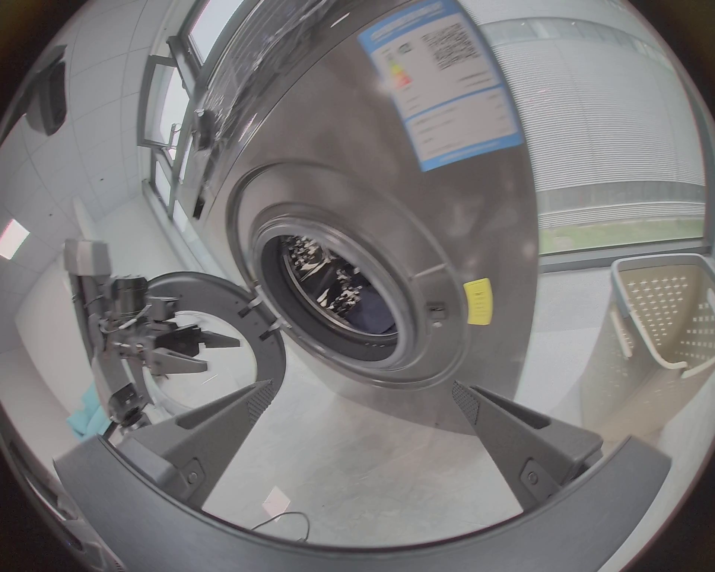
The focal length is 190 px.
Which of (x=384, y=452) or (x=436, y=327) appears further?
(x=384, y=452)

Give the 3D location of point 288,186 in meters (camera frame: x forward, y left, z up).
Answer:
(0.189, 0.075, 0.108)

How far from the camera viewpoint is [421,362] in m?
0.275

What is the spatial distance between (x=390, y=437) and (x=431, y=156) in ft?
2.146

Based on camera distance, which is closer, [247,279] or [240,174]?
[240,174]

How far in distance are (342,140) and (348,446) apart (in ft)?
2.381

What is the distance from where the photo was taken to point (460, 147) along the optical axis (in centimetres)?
9.6

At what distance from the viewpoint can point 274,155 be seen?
0.535 ft

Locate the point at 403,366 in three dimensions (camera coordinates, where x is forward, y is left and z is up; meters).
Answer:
(0.305, -0.076, -0.135)

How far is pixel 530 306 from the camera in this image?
0.132 m

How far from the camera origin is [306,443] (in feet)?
1.826

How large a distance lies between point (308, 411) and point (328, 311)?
0.488 meters

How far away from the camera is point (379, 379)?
390 mm

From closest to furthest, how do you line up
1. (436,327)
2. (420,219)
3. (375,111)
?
1. (375,111)
2. (420,219)
3. (436,327)

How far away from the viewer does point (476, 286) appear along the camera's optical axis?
150 mm

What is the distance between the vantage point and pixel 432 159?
10.9 centimetres

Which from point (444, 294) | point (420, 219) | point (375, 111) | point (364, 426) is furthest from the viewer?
point (364, 426)

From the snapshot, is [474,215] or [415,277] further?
[415,277]

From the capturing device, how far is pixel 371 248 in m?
0.193

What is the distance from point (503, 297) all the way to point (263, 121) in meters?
0.273

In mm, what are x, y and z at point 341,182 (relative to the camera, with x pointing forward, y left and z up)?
(156, 15, 90)

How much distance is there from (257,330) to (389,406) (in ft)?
1.313

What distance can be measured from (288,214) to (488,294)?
231 millimetres
